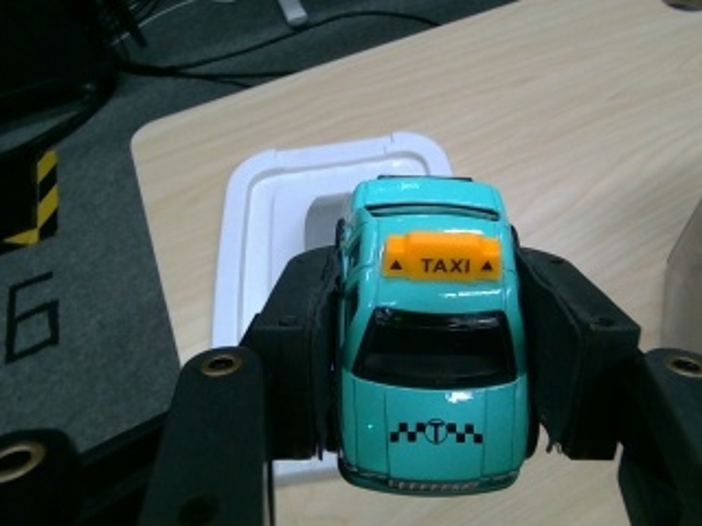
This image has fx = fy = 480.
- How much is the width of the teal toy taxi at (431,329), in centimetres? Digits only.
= 3.4
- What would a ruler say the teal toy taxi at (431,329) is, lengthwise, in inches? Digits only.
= 2.7
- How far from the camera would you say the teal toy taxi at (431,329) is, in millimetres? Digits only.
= 87
